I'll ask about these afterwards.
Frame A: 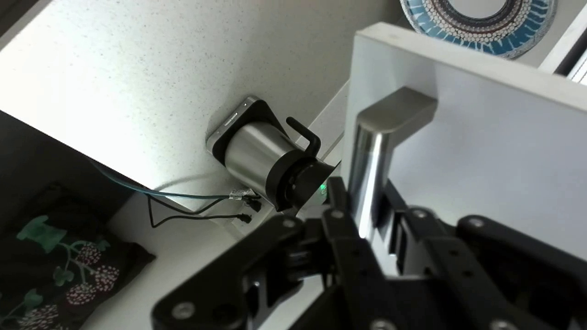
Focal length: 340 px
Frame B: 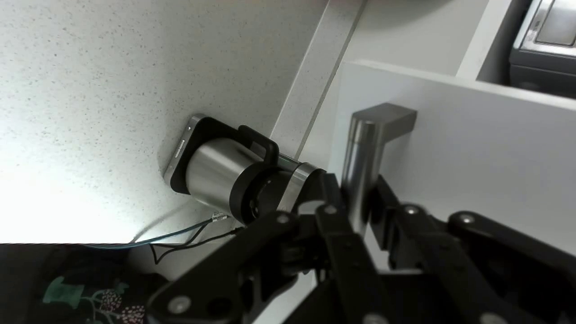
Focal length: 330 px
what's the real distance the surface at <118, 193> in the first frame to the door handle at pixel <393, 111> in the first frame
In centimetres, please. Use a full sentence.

The actual distance between the surface at <118, 193> in the first frame and the door handle at pixel <393, 111> in the first frame is close to 114.8 centimeters.

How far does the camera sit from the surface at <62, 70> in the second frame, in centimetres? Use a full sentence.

The surface at <62, 70> in the second frame lies at roughly 50.1 centimeters from the camera.

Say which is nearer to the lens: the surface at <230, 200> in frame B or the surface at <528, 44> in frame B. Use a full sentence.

Out of the surface at <230, 200> in frame B and the surface at <528, 44> in frame B, closest to the camera is the surface at <528, 44> in frame B.

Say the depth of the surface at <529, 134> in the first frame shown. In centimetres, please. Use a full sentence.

The surface at <529, 134> in the first frame shown is at a depth of 10.5 centimeters.

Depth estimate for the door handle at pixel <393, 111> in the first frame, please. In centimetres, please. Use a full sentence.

The depth of the door handle at pixel <393, 111> in the first frame is 11.7 centimeters.

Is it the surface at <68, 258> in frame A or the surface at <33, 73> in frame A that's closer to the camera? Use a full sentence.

In the depth comparison of the surface at <68, 258> in frame A and the surface at <33, 73> in frame A, the closer one is the surface at <33, 73> in frame A.

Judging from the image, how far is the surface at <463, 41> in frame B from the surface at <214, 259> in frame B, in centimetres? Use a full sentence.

The surface at <463, 41> in frame B and the surface at <214, 259> in frame B are 75.5 centimeters apart.

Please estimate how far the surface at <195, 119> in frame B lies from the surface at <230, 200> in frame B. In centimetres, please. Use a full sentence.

The real-world distance between the surface at <195, 119> in frame B and the surface at <230, 200> in frame B is approximately 19.6 centimeters.

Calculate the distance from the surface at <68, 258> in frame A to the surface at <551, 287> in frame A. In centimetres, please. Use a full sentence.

From the surface at <68, 258> in frame A to the surface at <551, 287> in frame A it is 107.0 centimeters.

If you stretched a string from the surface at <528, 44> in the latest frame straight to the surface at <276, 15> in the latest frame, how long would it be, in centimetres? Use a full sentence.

The surface at <528, 44> in the latest frame and the surface at <276, 15> in the latest frame sit about 57.6 centimeters from each other.

